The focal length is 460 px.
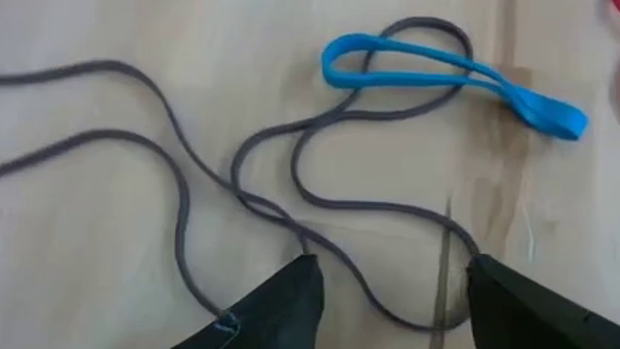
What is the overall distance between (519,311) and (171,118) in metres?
0.112

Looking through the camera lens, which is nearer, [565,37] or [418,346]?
[418,346]

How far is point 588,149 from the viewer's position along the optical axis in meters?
0.132

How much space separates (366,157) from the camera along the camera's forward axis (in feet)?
0.446

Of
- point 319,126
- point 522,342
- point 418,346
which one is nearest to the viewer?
point 522,342

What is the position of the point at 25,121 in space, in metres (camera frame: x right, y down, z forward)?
(-0.085, -0.016, 0.148)

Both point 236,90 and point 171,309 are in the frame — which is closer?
point 171,309

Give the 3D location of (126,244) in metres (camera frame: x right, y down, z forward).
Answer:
(-0.050, 0.020, 0.131)

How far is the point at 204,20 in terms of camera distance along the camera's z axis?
158mm

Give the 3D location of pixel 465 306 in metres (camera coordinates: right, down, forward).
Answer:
(0.042, 0.036, 0.118)

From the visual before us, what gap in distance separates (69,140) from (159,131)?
0.026 metres

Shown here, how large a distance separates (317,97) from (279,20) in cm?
3.2

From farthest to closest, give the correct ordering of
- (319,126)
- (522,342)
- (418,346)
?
(319,126)
(418,346)
(522,342)

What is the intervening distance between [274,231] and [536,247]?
7.4 cm

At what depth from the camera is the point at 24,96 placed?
5.96 inches

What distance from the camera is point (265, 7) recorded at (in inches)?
6.26

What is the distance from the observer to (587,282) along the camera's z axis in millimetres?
117

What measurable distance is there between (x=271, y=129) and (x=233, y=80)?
2.2cm

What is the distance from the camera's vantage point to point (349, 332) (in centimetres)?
11.7

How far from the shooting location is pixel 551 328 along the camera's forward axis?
0.065 m

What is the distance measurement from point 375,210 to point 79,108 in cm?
9.6

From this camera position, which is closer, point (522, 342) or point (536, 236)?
point (522, 342)

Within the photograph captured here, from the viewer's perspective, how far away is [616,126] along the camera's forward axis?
0.134 meters
